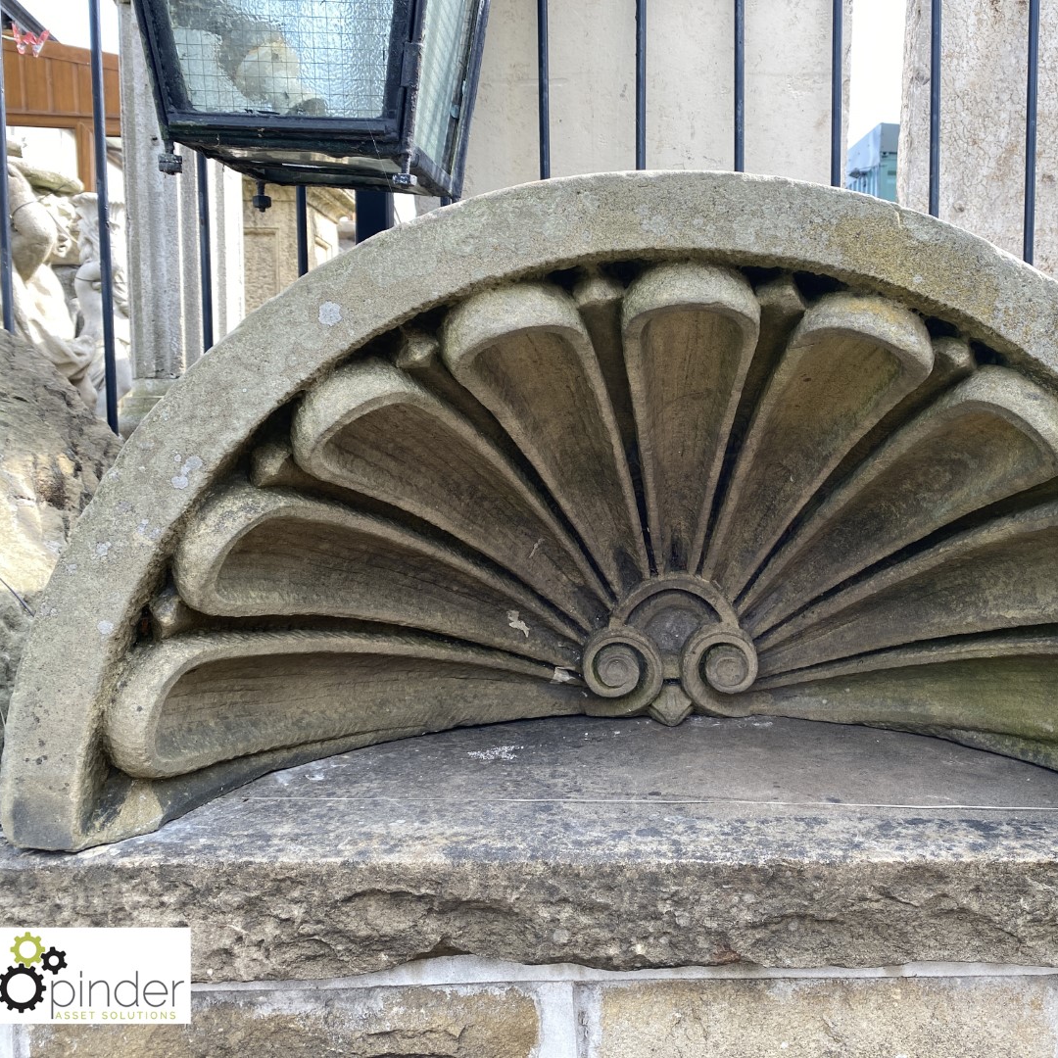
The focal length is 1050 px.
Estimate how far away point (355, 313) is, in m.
0.860
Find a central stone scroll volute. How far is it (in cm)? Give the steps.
Pixel: (671, 653)
Endpoints: (584, 667), (751, 641)
Span in the image = sqrt((751 - 584)^2 + (667 - 641)^2) = 169 px
True span ≈ 18.5 cm
Distance = focal length * true span / span in the image = 1050 * 18.5 / 169 = 114.9 cm
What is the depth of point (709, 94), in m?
1.599
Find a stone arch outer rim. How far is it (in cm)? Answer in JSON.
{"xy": [662, 231], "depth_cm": 86.5}
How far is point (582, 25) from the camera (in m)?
1.562
